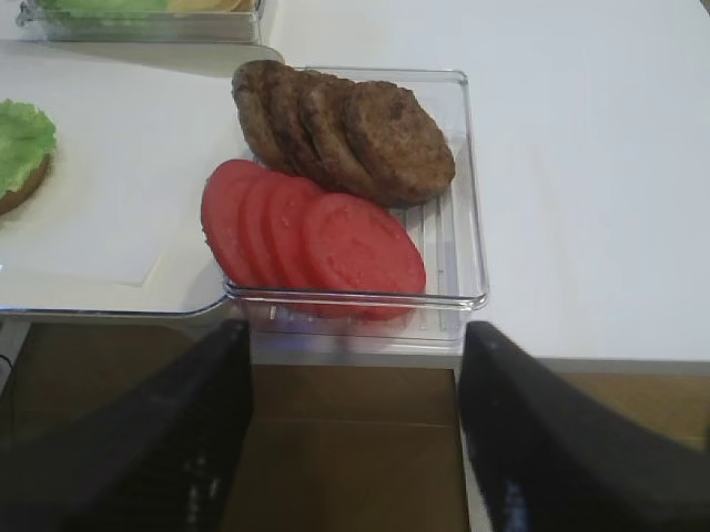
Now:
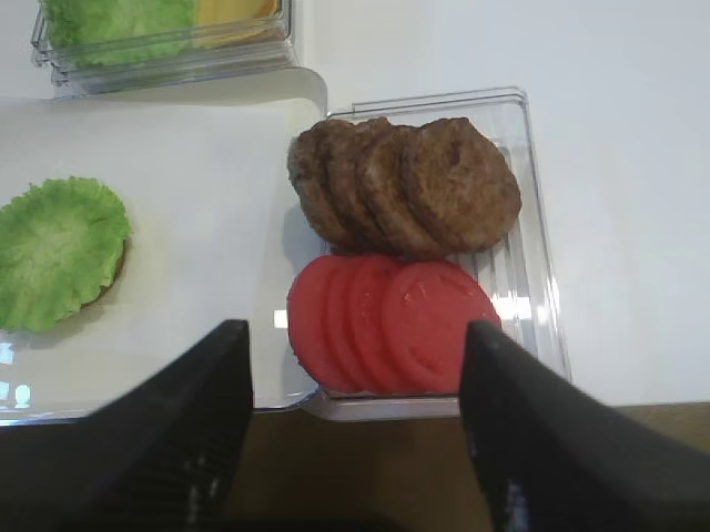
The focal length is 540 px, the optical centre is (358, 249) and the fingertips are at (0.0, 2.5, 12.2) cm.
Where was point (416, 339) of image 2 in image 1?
[336, 253]
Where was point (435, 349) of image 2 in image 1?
[354, 268]
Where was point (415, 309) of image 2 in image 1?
[339, 230]
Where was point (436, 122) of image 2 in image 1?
[382, 82]
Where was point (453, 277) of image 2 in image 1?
[381, 219]
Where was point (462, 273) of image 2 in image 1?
[390, 218]
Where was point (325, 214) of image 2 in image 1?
[262, 128]
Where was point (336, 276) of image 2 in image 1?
[260, 180]
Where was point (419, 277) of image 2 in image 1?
[348, 206]
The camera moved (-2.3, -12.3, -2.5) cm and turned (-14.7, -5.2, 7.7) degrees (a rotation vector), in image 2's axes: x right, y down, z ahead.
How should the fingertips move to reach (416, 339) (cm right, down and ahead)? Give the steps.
Same point in image 1: (336, 253)
Lens distortion: small
With the camera's turn undone = (336, 253) rotated by (14.7, 5.2, -7.7) degrees = (376, 112)
Parallax in y = 112 - 339 = -227 px
Pixels from centre = 112 - 249 = -137 px
Depth = (focal length * move down - pixels from centre * move ahead) / parallax = (540 * (-12.3) - (-137) * (-2.5)) / (-227) = (-6642 - 342.5) / (-227) = -6984.5 / (-227) = 30.8 cm
Right of the camera = (x - centre x) * depth / focal length = (416 - 358) * 30.8 / 540 = 3.3 cm
Down from the camera = (y - centre y) * depth / focal length = (339 - 249) * 30.8 / 540 = 5.1 cm
From the fingertips = (right, down, depth) - fingertips = (3.3, 5.1, 30.8) - (0.0, 2.5, 12.2) = (3.3, 2.6, 18.6) cm
If I closed now, would that point be between the fingertips? no
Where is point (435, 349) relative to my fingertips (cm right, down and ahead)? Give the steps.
Same point in image 1: (354, 268)
Lens distortion: small
With the camera's turn undone = (354, 268) rotated by (14.7, 5.2, -7.7) degrees = (397, 125)
Parallax in y = 125 - 349 = -224 px
Pixels from centre = 125 - 249 = -124 px
Depth = (focal length * move down - pixels from centre * move ahead) / parallax = (540 * (-12.3) - (-124) * (-2.5)) / (-224) = (-6642 - 310) / (-224) = -6952 / (-224) = 31.0 cm
Right of the camera = (x - centre x) * depth / focal length = (435 - 358) * 31.0 / 540 = 4.4 cm
Down from the camera = (y - centre y) * depth / focal length = (349 - 249) * 31.0 / 540 = 5.7 cm
From the fingertips = (right, down, depth) - fingertips = (4.4, 5.7, 31.0) - (0.0, 2.5, 12.2) = (4.4, 3.2, 18.8) cm
If I closed now, would that point be between the fingertips? no
